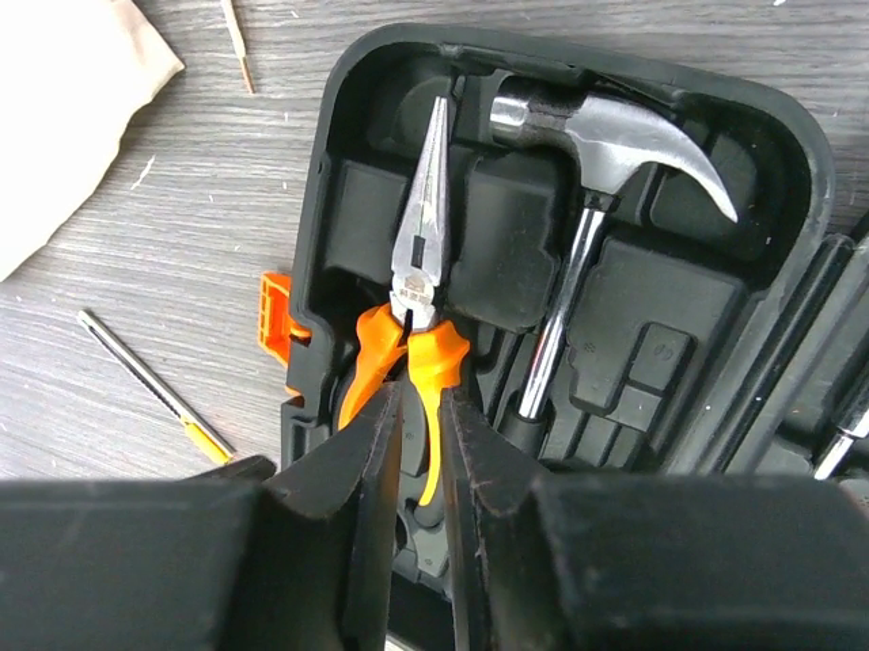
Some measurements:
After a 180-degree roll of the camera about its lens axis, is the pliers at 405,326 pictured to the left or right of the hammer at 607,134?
right

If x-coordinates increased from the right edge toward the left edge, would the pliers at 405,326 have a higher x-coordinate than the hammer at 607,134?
yes

